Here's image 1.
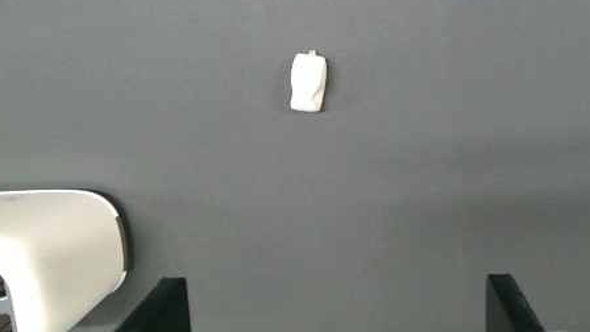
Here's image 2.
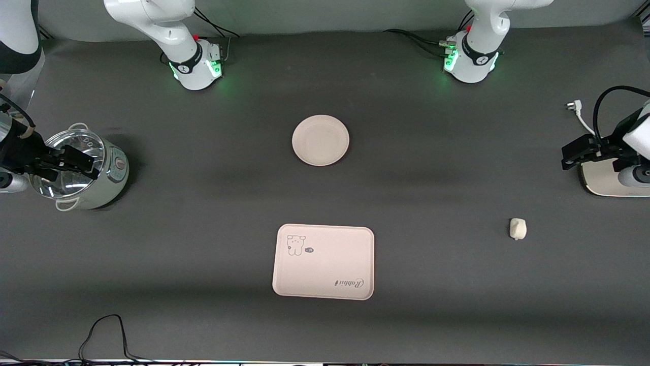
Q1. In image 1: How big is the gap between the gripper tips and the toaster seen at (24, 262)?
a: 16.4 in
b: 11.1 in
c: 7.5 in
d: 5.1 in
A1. a

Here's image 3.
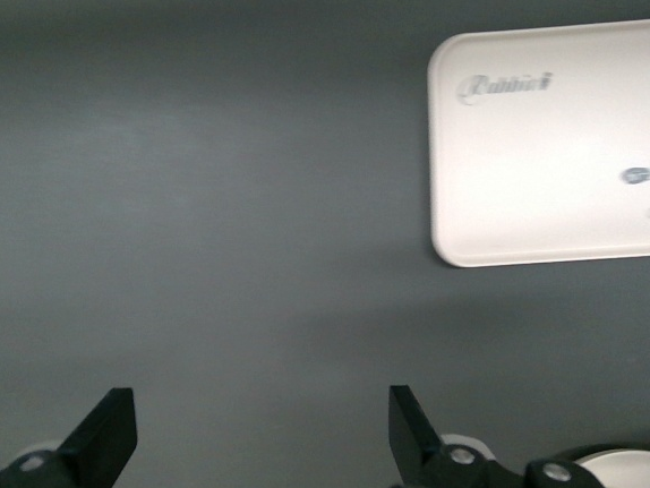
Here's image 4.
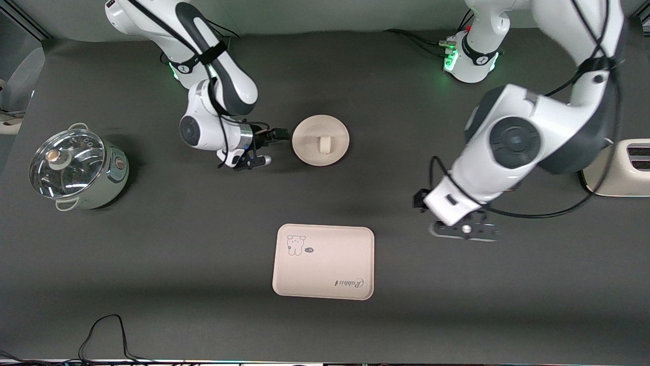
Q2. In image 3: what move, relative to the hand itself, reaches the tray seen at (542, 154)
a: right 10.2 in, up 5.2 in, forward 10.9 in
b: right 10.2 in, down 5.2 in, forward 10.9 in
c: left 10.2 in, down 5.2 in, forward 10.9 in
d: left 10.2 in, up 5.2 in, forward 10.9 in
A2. a

